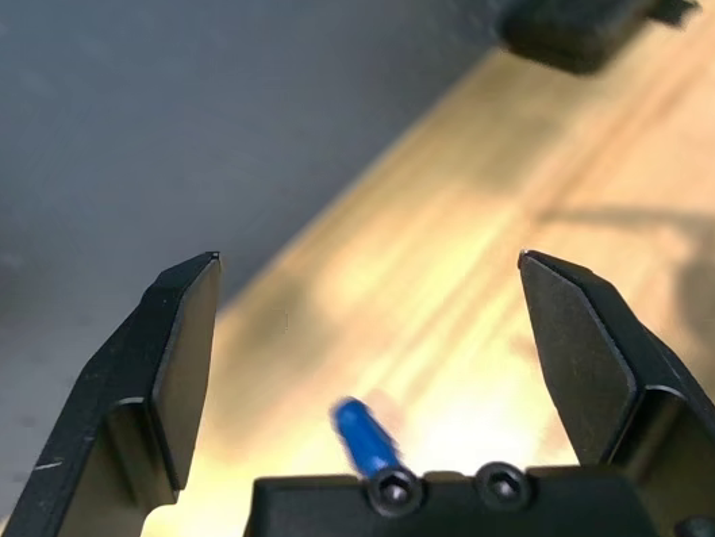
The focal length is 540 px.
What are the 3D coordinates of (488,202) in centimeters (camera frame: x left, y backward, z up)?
(-9.0, -36.3, 4.6)

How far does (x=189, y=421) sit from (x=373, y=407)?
196 mm

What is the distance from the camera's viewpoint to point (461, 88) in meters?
0.436

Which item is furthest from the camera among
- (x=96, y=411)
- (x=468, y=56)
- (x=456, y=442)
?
(x=468, y=56)

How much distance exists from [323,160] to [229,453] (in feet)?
0.608

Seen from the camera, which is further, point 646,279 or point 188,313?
point 646,279

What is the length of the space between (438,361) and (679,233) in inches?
6.96

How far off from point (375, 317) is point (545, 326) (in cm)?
20.8

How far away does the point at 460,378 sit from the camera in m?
0.289

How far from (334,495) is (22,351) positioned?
23.4cm

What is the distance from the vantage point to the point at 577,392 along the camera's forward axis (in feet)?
0.330

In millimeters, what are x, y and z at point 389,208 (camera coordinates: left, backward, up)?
(-22, -370, 42)

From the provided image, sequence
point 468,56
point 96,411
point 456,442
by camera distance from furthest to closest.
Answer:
point 468,56
point 456,442
point 96,411

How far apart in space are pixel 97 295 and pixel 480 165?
26.5 centimetres

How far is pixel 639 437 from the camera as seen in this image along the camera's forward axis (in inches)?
3.36

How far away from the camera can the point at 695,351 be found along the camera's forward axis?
0.926 ft

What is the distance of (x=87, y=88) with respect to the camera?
209 mm

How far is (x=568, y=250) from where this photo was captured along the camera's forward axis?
0.332 meters

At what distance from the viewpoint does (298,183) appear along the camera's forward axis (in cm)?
33.5

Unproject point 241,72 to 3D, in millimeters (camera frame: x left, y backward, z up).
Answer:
(58, -263, 98)

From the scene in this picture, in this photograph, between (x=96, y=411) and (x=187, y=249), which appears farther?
(x=187, y=249)

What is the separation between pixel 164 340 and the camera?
9.1 cm

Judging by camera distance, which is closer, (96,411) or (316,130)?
(96,411)
